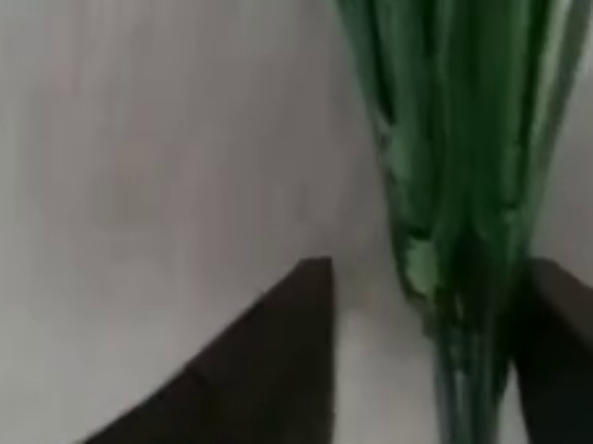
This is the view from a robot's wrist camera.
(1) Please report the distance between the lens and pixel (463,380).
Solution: ~98 mm
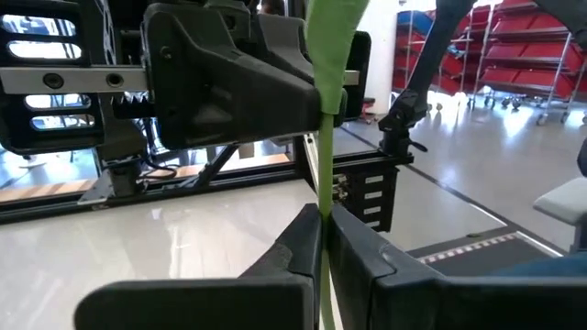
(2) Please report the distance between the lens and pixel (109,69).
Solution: ~121 mm
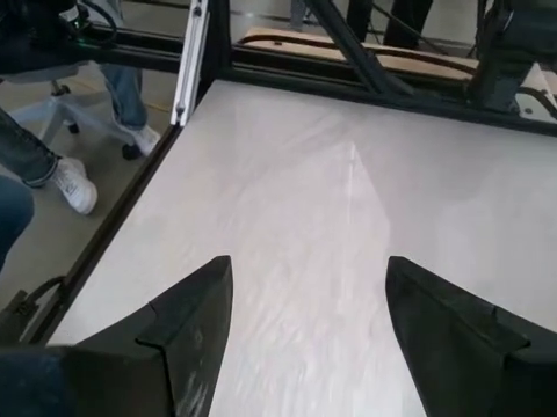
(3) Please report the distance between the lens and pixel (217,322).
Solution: ~85 mm
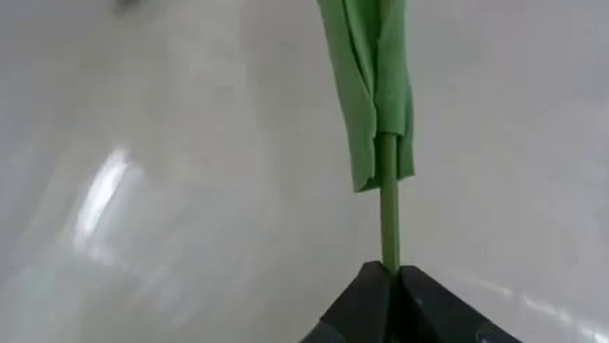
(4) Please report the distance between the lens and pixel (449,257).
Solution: ~184 mm
